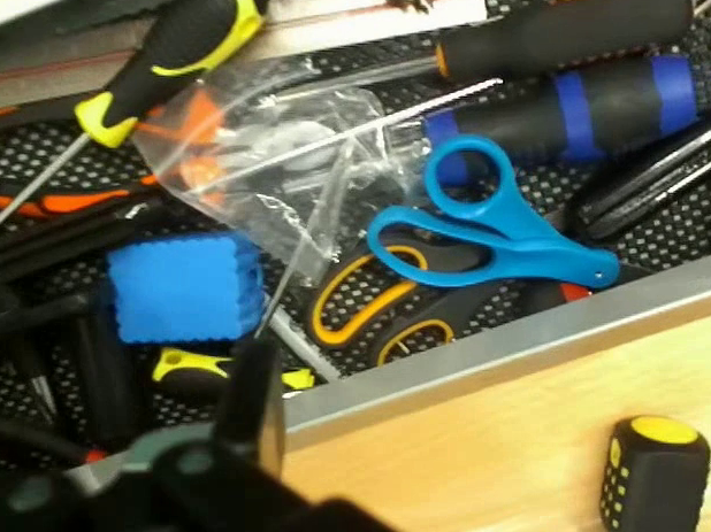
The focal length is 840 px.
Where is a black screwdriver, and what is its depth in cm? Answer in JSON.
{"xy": [656, 486], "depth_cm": 32.3}
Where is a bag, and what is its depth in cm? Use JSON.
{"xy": [283, 192], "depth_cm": 41.9}
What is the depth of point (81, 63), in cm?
39.0
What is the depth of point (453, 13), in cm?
41.4
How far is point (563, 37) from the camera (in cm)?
40.8
